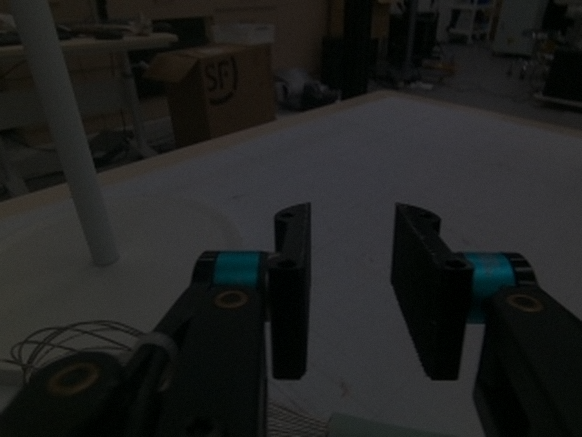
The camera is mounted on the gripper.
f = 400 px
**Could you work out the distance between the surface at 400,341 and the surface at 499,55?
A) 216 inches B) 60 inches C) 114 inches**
A)

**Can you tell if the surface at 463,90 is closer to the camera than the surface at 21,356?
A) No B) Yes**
A)

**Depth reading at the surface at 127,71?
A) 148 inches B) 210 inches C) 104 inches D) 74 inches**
D)

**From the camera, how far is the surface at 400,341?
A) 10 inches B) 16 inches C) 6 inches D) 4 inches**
A)

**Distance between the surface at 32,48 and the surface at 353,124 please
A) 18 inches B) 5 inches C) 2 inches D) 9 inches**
A)

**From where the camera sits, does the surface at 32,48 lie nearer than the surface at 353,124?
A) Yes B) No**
A)

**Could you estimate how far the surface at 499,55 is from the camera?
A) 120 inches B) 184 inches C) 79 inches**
B)

